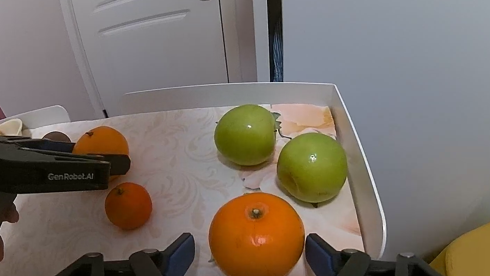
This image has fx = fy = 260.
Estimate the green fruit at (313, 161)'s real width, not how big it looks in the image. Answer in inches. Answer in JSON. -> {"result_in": 2.0}
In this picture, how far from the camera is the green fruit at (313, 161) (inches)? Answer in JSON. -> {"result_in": 6.8}
